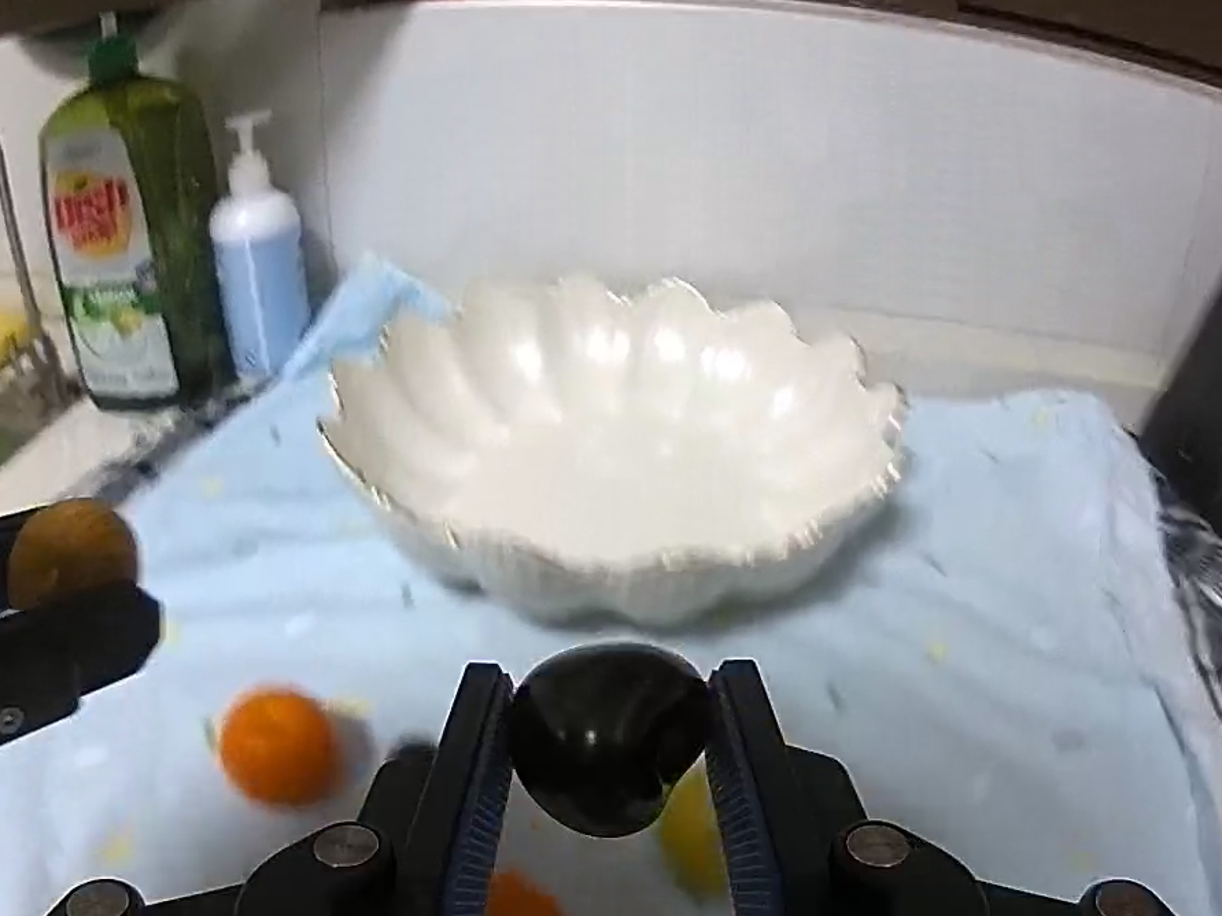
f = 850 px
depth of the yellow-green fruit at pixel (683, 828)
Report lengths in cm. 24.3
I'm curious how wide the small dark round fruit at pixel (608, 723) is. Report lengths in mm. 25
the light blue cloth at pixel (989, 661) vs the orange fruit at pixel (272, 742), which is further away light blue cloth
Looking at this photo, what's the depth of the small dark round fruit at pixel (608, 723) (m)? 0.108
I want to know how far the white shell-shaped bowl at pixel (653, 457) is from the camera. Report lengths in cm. 46.8
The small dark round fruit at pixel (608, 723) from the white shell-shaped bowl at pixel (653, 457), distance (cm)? 36.3
